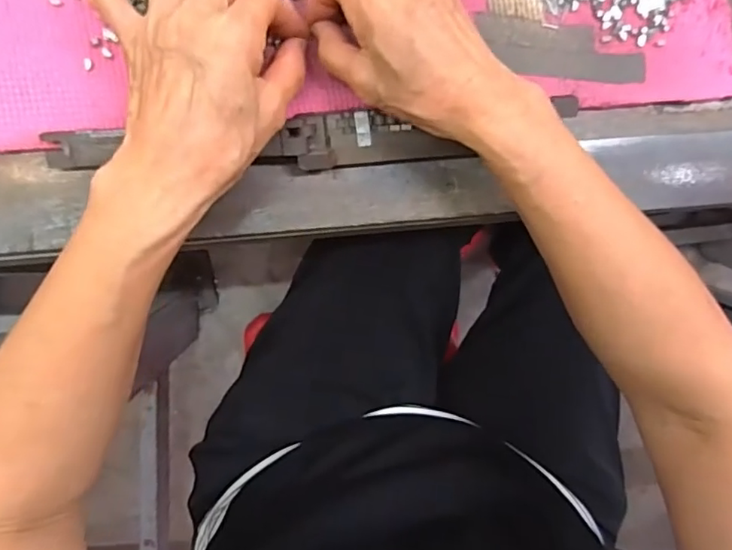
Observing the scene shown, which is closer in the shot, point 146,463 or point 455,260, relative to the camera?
point 455,260

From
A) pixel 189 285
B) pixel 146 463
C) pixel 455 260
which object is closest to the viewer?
pixel 455 260

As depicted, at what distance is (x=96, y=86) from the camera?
0.33 m

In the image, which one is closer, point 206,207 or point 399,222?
point 206,207

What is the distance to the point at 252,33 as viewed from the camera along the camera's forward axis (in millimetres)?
270

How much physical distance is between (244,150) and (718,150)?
30.8 cm

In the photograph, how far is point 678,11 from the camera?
0.35 m

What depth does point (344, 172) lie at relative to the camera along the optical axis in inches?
13.91

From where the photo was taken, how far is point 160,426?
87.9 cm

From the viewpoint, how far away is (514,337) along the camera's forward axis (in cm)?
55.8

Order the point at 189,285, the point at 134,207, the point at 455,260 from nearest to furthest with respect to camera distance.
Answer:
the point at 134,207 < the point at 455,260 < the point at 189,285

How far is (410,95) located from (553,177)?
0.09 m

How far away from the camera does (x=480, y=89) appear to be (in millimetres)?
275

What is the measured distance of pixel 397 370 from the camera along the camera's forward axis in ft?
1.59

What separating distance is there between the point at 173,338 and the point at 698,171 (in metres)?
0.78

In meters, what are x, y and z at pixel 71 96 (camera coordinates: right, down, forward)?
(-0.169, -0.104, 0.332)

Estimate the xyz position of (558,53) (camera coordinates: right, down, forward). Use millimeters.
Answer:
(125, -144, 347)

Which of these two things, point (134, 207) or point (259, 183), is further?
point (259, 183)

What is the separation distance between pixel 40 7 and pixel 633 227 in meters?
0.35

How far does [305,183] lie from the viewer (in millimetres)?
356

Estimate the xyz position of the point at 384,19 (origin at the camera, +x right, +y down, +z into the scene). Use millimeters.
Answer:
(10, -125, 269)

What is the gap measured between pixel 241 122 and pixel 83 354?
137 mm

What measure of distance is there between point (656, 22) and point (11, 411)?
1.409 ft
